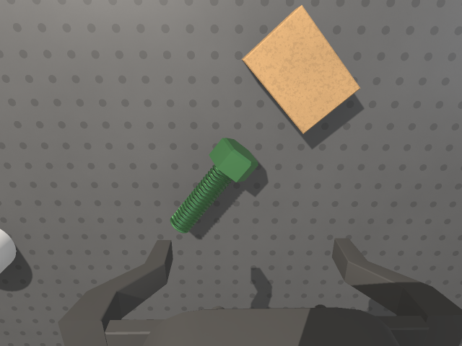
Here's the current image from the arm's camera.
To be level with the spot at pixel (408,109), the gripper must still advance 4.1 in.
If you compare the box located at (301,70) and the bolt located at (214,182), the one nearest the gripper jaws is the bolt.
The end effector reaches the spot at pixel (46,58) with its fingertips after moving 5.8 in left, 3.7 in up and 4.2 in forward.
Relative to the jaws, the side-to-side position of the spot at pixel (408,109) is 5.1 in right.
